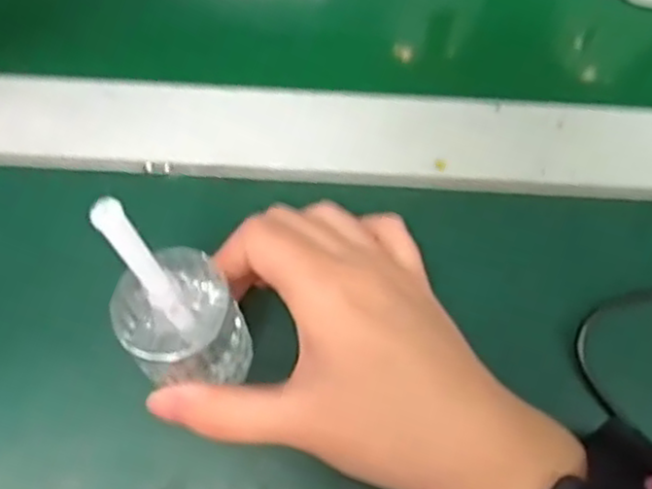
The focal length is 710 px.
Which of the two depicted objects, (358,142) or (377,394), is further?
(358,142)

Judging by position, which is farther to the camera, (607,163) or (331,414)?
(607,163)

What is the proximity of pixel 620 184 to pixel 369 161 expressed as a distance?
0.366ft

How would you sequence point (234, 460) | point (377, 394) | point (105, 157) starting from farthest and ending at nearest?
point (105, 157), point (234, 460), point (377, 394)

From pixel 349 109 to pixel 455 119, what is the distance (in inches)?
1.92

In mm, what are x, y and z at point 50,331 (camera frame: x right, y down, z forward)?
(-115, 36, 301)

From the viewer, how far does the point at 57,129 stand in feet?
1.047

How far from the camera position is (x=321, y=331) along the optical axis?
239 millimetres

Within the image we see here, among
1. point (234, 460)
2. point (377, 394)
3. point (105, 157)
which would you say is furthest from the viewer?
point (105, 157)

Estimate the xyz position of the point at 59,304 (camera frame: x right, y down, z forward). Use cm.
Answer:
(-11.3, 2.5, 30.4)

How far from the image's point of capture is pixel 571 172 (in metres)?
0.314

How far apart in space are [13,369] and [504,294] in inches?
8.09

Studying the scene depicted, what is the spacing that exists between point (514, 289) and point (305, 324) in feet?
0.342

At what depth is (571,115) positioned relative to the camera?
32.3cm

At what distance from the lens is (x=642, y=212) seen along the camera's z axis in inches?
12.19

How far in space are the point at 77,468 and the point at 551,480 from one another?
17.4cm

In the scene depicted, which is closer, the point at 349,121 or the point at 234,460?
the point at 234,460

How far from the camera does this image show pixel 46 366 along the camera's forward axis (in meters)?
0.296

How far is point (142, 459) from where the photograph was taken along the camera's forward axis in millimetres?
279

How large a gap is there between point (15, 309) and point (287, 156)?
134 millimetres

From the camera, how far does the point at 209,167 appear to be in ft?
1.047

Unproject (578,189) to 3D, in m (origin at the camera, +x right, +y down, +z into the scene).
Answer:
(0.112, -0.025, 0.313)

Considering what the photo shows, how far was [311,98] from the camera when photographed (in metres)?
0.325
